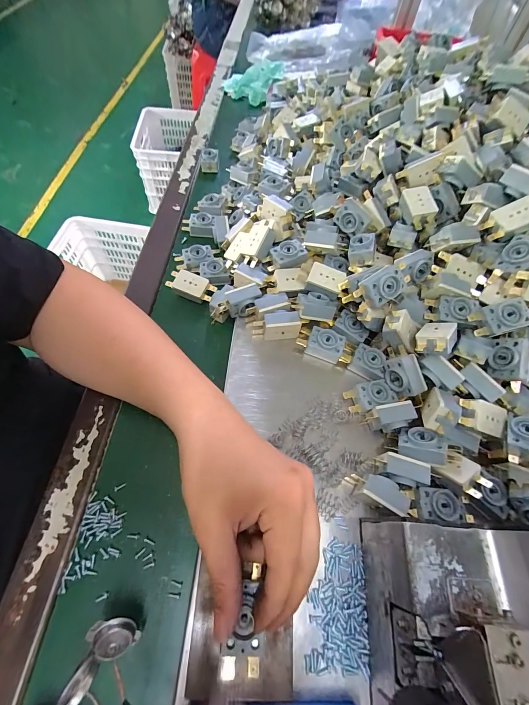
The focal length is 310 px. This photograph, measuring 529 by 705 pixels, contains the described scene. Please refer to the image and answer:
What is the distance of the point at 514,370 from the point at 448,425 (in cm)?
8.3

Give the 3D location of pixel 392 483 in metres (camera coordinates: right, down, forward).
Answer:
(0.105, 0.108, 0.254)

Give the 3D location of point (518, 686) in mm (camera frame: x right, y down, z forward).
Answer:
(113, 148, 137)

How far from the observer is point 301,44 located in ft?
2.335

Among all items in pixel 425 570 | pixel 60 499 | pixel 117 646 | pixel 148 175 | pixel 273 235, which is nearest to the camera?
pixel 425 570

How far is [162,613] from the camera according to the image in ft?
0.762

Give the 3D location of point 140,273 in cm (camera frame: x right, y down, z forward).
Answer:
(-17.2, -11.0, 42.9)

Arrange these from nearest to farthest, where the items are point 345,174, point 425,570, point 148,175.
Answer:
point 425,570 < point 345,174 < point 148,175

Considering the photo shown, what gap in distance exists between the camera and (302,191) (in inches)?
15.14

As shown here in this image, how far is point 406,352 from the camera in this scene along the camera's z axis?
29.4 centimetres

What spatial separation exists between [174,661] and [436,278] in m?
0.380

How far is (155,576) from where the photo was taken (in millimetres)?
243

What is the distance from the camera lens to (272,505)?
176 mm

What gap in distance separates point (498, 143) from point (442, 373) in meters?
0.281

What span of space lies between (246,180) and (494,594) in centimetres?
49.5

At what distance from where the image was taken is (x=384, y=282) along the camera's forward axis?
286mm

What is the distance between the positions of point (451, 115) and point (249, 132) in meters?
0.315

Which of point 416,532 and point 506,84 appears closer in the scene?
point 416,532

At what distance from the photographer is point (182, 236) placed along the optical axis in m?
0.426

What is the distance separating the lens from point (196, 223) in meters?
0.422

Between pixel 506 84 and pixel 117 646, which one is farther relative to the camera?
pixel 506 84

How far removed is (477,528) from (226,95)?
86.3cm
